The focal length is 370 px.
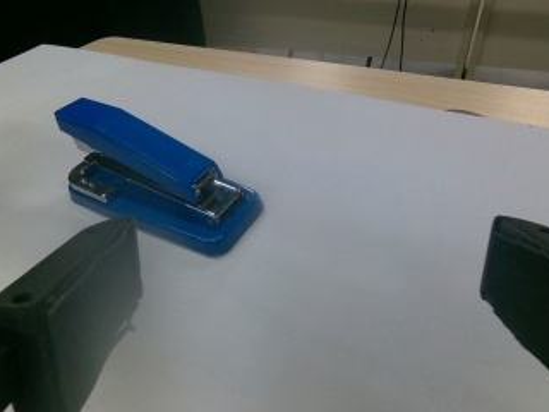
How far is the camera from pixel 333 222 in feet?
0.697

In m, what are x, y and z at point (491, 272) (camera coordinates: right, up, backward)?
(0.051, -0.015, -0.087)

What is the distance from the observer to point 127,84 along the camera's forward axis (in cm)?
38.5

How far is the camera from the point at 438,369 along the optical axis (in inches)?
5.82

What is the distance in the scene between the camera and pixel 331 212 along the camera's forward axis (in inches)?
8.61

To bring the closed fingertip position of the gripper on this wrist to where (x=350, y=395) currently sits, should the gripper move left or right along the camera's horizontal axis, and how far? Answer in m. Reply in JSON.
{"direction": "right", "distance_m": 0.021}

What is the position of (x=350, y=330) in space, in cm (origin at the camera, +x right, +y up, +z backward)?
(3.4, -5.5, -16.4)

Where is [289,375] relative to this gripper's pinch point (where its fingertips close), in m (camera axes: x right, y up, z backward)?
(-0.003, -0.063, -0.041)

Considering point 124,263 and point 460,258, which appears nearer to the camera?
point 124,263

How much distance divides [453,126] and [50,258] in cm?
26.9

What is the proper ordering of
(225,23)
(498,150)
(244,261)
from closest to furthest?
(244,261) < (498,150) < (225,23)

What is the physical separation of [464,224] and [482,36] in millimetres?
1254

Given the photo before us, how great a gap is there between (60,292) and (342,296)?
136 mm

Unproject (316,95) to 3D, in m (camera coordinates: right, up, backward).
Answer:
(0.037, 0.096, -0.324)

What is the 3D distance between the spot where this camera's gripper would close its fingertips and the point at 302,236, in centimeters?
9.6

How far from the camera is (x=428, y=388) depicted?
143 mm

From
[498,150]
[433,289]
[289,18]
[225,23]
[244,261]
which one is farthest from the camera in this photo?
[225,23]

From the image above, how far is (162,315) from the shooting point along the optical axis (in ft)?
0.592

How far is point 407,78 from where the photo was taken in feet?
1.231

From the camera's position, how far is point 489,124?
0.265m

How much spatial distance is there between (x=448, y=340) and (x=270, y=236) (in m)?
0.101

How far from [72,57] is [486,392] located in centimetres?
53.5

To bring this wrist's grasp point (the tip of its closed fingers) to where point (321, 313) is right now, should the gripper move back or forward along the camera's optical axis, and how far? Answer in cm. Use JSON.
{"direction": "forward", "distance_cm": 6.0}

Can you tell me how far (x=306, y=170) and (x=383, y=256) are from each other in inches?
3.32

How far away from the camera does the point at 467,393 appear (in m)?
0.140

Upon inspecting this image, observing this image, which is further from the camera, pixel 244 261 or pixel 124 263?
pixel 244 261

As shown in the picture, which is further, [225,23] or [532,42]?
[225,23]
